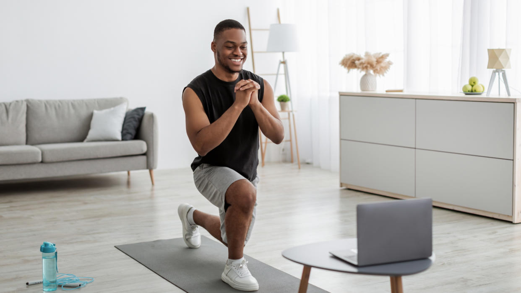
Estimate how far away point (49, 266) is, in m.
2.891
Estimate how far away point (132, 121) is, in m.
5.844
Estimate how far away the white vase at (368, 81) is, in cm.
527.7
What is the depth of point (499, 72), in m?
4.277
